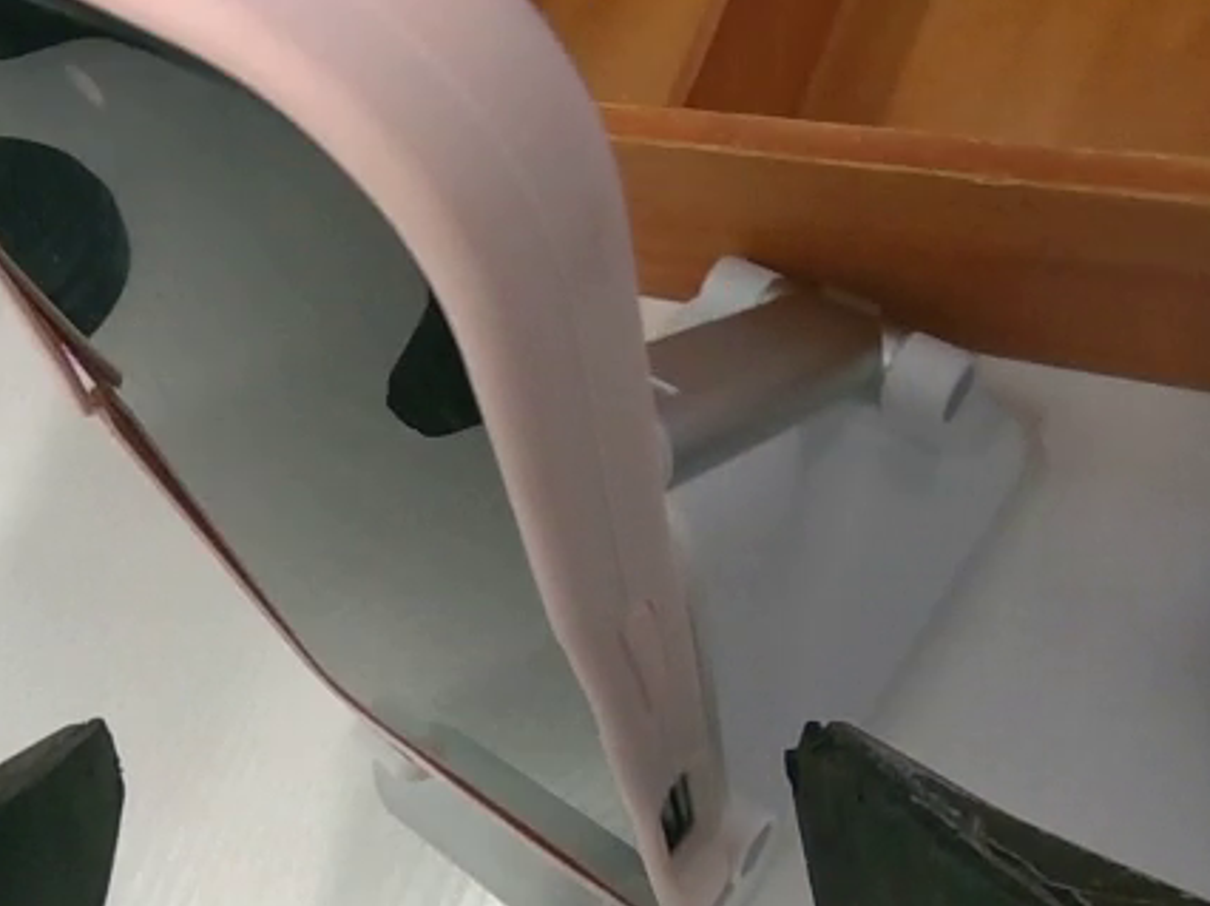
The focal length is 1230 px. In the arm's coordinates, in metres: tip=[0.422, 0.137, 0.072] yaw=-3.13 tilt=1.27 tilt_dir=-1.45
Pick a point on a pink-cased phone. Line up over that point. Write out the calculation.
Pink-cased phone: pixel (262, 433)
Spot straight below the gripper: (592, 830)
Error right in the image: about 0.001 m
Error up in the image: about 0.016 m
Image right, in the arm's axes = (cos(yaw), sin(yaw)) = (cos(-3.13), sin(-3.13)) = (-1.000, -0.012)
Image up, in the arm's axes = (-sin(yaw), cos(yaw)) = (0.012, -1.000)
Move = error right * image right + error up * image up = 0.001 * (-1.000, -0.012) + 0.016 * (0.012, -1.000) = (-0.001, -0.016) m
New position = tip + move = (0.422, 0.137) + (-0.001, -0.016) = (0.421, 0.121) m
Distance to move = sqrt((-0.001)^2 + (-0.016)^2) = 0.016 m
Lined up already (within 0.02 m)? 0.016 < 0.02, so yes
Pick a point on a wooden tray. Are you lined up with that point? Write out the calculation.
Wooden tray: pixel (978, 203)
Spot straight below the gripper: (592, 830)
Error right in the image: about 0.070 m
Error up in the image: about 0.074 m
Image right, in the arm's axes = (cos(yaw), sin(yaw)) = (cos(-3.13), sin(-3.13)) = (-1.000, -0.012)
Image up, in the arm's axes = (-sin(yaw), cos(yaw)) = (0.012, -1.000)
Move = error right * image right + error up * image up = 0.070 * (-1.000, -0.012) + 0.074 * (0.012, -1.000) = (-0.069, -0.075) m
New position = tip + move = (0.422, 0.137) + (-0.069, -0.075) = (0.353, 0.062) m
Distance to move = sqrt((-0.069)^2 + (-0.075)^2) = 0.102 m
Lined up (within 0.02 m)? 0.102 >= 0.02, so no
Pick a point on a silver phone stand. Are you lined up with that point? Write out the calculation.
Silver phone stand: pixel (947, 501)
Spot straight below the gripper: (592, 830)
Error right in the image: about 0.062 m
Error up in the image: about 0.049 m
Image right, in the arm's axes = (cos(yaw), sin(yaw)) = (cos(-3.13), sin(-3.13)) = (-1.000, -0.012)
Image up, in the arm's axes = (-sin(yaw), cos(yaw)) = (0.012, -1.000)
Move = error right * image right + error up * image up = 0.062 * (-1.000, -0.012) + 0.049 * (0.012, -1.000) = (-0.061, -0.050) m
New position = tip + move = (0.422, 0.137) + (-0.061, -0.050) = (0.361, 0.087) m
Distance to move = sqrt((-0.061)^2 + (-0.050)^2) = 0.079 m
Lined up (within 0.02 m)? 0.079 >= 0.02, so no
